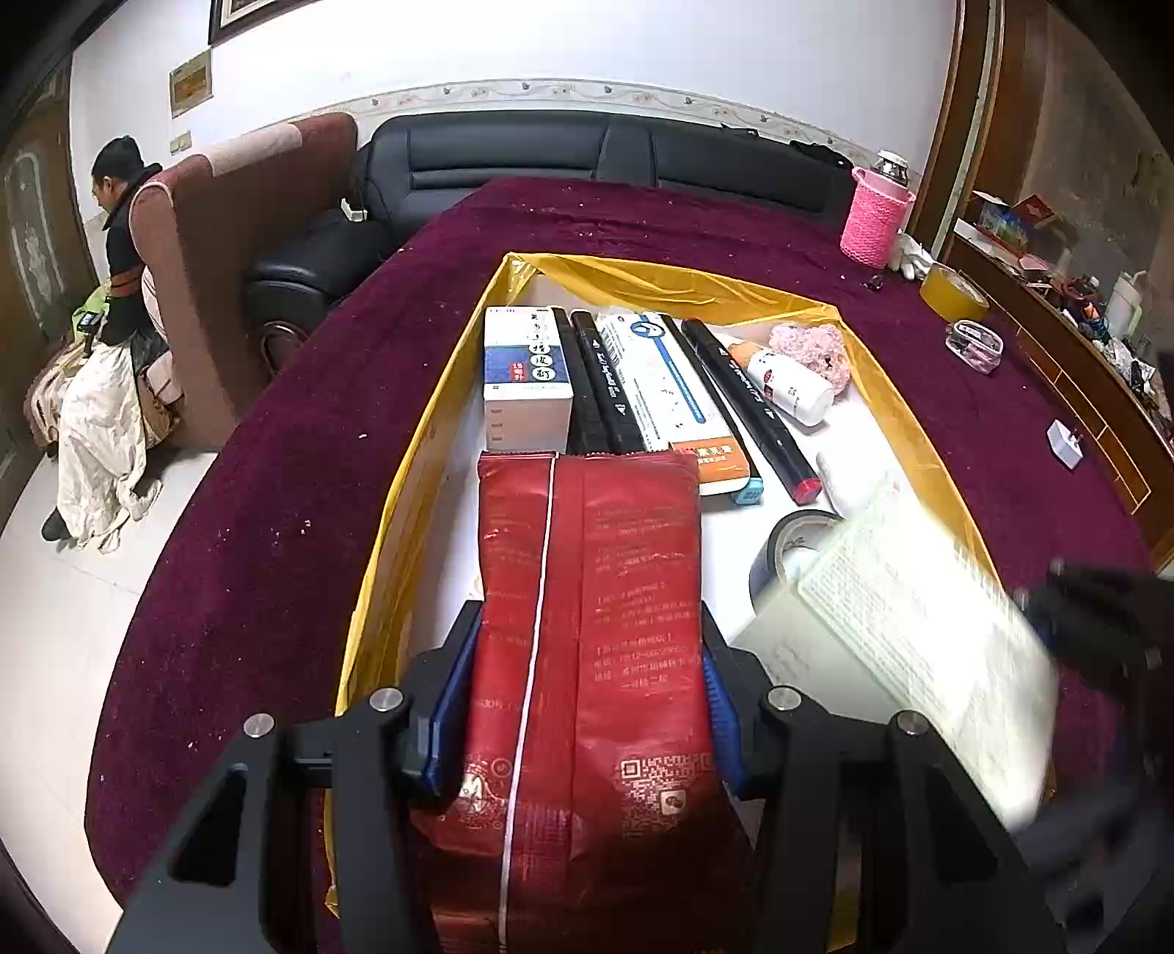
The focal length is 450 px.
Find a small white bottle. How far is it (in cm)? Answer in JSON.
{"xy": [789, 385], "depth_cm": 21.2}
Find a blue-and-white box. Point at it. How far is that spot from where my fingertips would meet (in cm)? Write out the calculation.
Where the fingertips would meet: pixel (585, 610), depth ~ 13.1 cm
Blue-and-white box: pixel (527, 382), depth ~ 16.8 cm
Ahead = object depth - fingertip depth = 16.8 - 13.1 = 3.7 cm
Right of the fingertips ~ -2.2 cm
Down from the fingertips ~ -7.7 cm
Total distance = sqrt(ahead**2 + right**2 + down**2) = sqrt(3.7**2 + (-2.2)**2 + (-7.7)**2) = 8.8 cm
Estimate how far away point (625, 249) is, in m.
0.383
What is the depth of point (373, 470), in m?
0.180
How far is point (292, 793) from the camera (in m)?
0.054
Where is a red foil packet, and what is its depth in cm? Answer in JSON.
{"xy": [588, 829], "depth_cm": 7.3}
